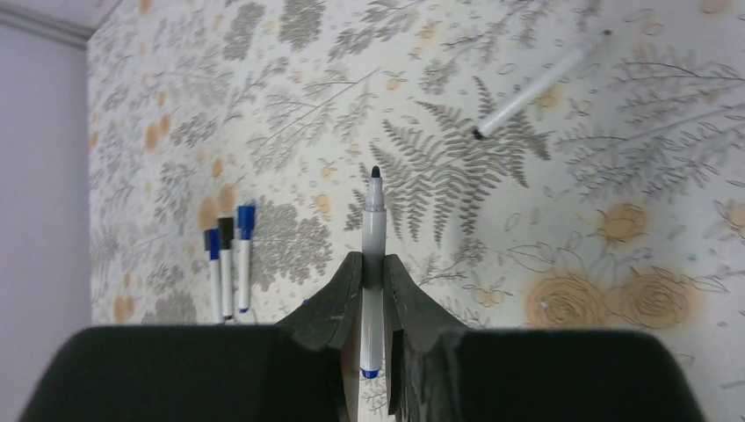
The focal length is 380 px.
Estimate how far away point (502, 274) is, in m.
0.23
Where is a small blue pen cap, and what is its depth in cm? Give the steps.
Position in the image: (247, 210)
Edges: (246, 205), (246, 239)
Size in pixels = 239 - 205 = 34 px
Actual size ~ 3.3 cm
Distance = focal length * actual size / size in pixels = 380 * 3.3 / 34 = 36.9 cm
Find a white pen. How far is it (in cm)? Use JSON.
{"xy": [578, 54], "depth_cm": 19.9}
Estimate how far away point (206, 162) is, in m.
0.42
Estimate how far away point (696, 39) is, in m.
0.17
